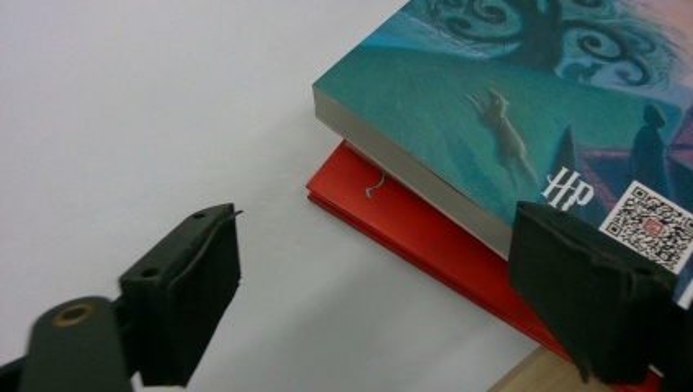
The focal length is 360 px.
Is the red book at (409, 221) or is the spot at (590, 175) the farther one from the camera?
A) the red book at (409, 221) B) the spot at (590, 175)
A
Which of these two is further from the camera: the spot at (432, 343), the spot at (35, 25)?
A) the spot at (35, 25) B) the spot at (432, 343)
A
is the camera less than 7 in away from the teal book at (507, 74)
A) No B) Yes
B
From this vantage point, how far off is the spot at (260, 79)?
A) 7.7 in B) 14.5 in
A
